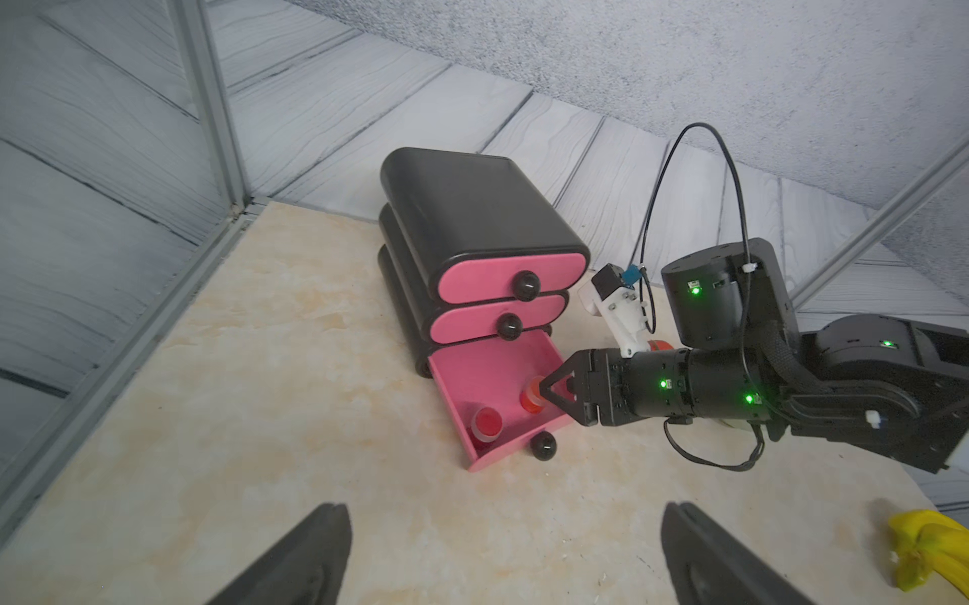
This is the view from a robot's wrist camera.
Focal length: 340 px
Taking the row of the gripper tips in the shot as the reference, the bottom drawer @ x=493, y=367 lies above it.
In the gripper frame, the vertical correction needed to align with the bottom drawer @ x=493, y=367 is 162mm down.
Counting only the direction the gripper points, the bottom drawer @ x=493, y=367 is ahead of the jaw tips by 296mm.
